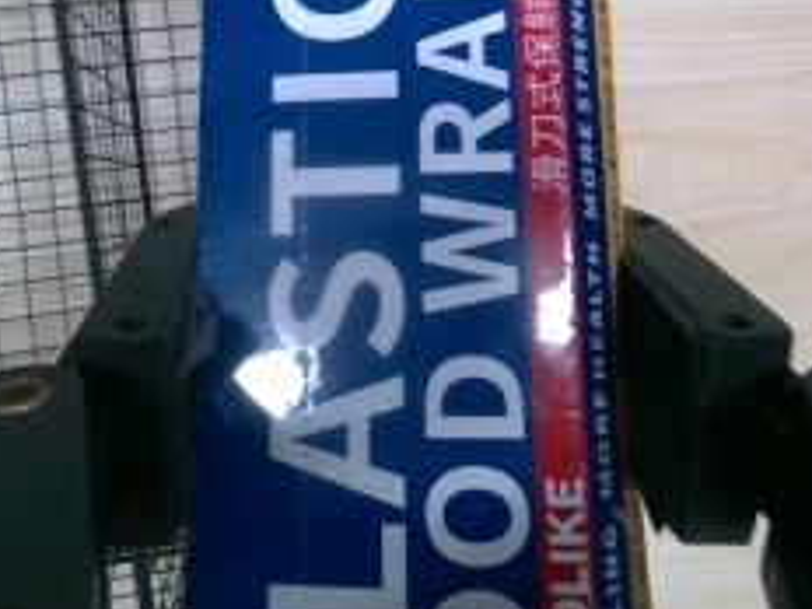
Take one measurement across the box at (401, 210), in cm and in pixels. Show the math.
Actual span ~ 4.7 cm
Opposite edges: (201, 210), (617, 210)
Apparent span = 617 - 201 = 416 px
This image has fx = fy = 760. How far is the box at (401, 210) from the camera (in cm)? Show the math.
Distance = focal length * actual span / apparent span = 760 * 4.7 / 416 = 8.6 cm
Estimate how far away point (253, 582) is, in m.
0.078
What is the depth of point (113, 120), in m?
0.316
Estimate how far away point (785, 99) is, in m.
0.362
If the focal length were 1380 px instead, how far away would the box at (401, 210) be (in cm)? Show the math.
Distance = focal length * actual span / apparent span = 1380 * 4.7 / 416 = 15.6 cm
